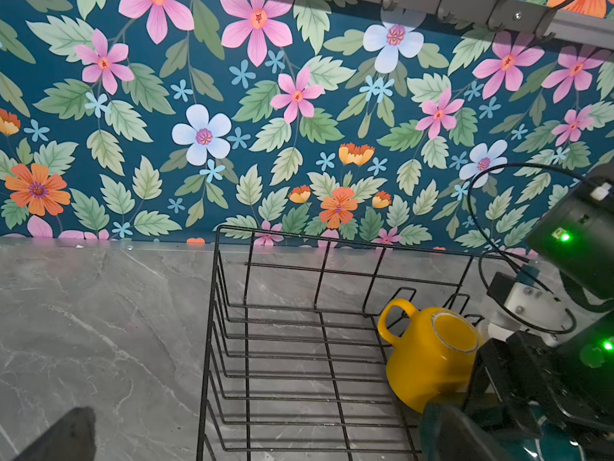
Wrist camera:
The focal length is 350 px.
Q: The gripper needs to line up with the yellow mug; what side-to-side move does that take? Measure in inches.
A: 7.2 right
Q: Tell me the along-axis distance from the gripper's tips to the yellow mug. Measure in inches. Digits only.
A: 8.4
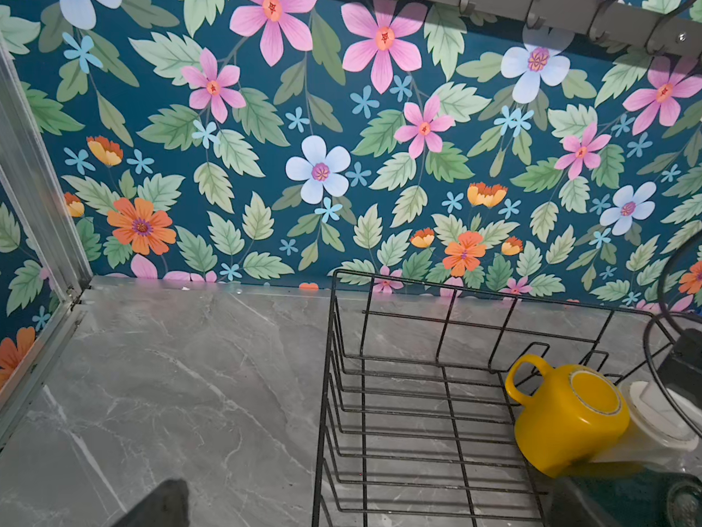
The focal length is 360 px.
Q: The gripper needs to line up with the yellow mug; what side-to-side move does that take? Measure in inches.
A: 8.0 right
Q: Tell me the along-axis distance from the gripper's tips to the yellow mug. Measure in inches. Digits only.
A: 7.9
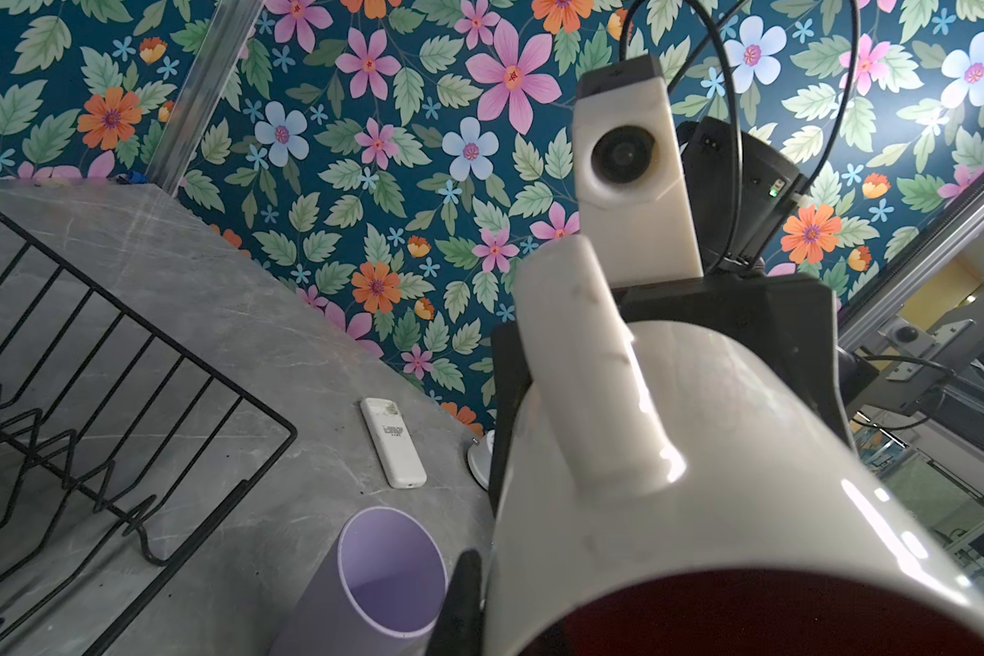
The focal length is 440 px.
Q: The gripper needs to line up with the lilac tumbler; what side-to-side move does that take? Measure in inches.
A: 3.9 left
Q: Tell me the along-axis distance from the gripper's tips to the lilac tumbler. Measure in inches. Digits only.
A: 6.3
